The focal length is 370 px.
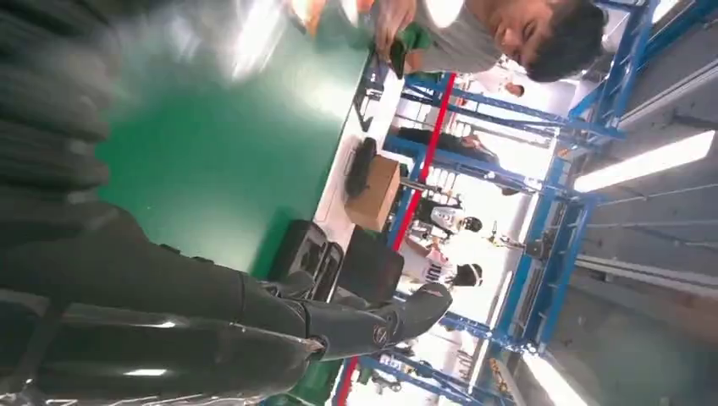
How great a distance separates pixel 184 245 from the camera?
47.6 cm

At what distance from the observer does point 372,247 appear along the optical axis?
5.899 ft

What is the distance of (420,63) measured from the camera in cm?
109.4

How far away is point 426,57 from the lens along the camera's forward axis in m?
1.08

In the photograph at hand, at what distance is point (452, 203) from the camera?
3.69 metres

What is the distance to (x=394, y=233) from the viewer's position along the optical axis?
249.9 centimetres
